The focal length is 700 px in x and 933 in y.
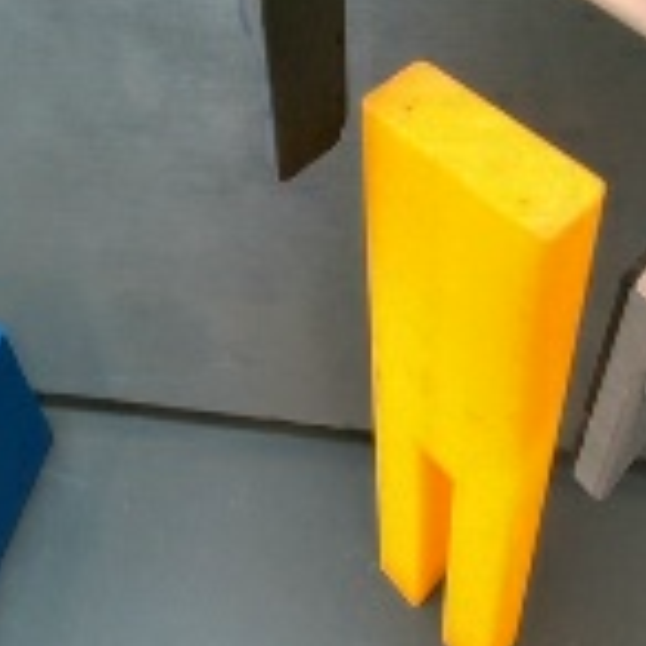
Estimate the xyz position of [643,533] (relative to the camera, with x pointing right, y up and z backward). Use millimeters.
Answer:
(126, -62, -257)

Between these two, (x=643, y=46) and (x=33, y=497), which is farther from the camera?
(x=33, y=497)

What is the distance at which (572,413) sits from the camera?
27.0cm

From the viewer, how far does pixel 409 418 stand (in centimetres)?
19.5

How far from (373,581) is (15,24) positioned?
0.225 metres

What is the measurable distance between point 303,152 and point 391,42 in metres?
0.123

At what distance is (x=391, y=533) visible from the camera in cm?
23.6

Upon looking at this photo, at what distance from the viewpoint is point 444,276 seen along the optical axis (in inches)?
6.13

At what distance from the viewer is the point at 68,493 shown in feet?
0.966

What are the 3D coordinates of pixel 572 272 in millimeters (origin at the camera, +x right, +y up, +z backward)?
(51, 8, -138)

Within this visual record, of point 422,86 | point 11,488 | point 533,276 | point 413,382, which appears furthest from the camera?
point 11,488

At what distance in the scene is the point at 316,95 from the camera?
16.3cm

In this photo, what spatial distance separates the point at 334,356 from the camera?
288 mm

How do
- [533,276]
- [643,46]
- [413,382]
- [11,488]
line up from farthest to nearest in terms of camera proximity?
[11,488], [643,46], [413,382], [533,276]

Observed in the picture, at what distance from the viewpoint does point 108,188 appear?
0.996 ft

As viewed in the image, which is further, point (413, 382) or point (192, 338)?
point (192, 338)

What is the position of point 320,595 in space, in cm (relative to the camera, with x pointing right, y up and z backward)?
(-0.1, -7.7, -25.7)

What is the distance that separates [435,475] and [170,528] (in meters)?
0.120

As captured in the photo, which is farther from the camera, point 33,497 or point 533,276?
point 33,497

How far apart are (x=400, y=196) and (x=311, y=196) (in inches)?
5.18

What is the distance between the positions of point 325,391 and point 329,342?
15 millimetres

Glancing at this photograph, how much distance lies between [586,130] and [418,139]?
141 mm

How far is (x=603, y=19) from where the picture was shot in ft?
0.843
